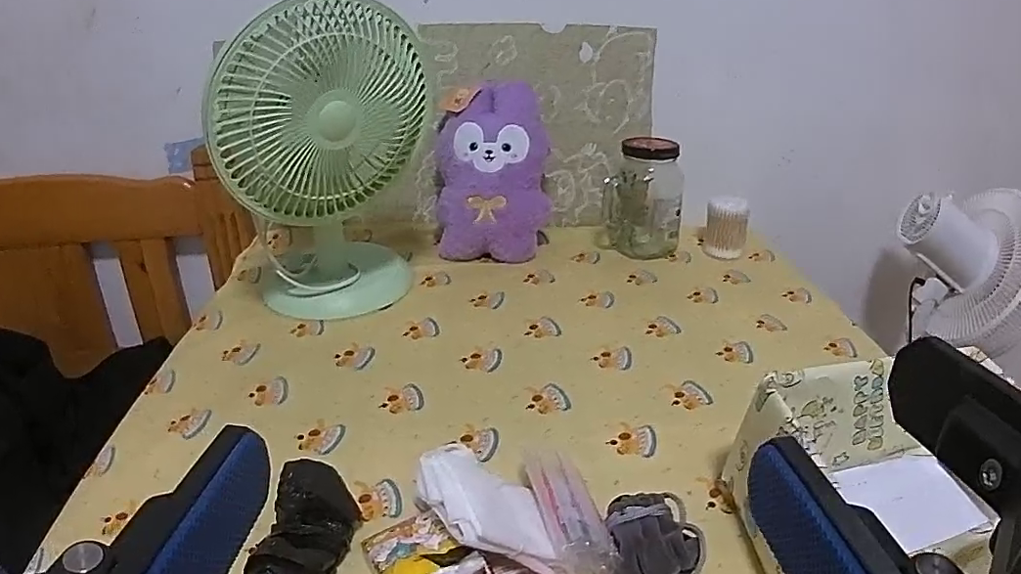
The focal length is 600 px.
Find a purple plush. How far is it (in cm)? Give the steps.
Pixel: (492, 176)
Edge pixels: (493, 82), (493, 260)
Apparent span = 260 - 82 = 178 px
Physical span ~ 22.8 cm
Distance from the camera = focal length * physical span / apparent span = 600 * 22.8 / 178 = 76.9 cm
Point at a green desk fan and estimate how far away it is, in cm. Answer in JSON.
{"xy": [319, 156], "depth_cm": 50.2}
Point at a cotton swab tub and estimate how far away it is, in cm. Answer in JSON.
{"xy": [727, 227], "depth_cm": 73.6}
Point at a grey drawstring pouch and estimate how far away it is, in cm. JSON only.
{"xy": [646, 543], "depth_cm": 30.4}
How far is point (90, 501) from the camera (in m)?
0.341
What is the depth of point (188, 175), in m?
0.769
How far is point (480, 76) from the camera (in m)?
0.768
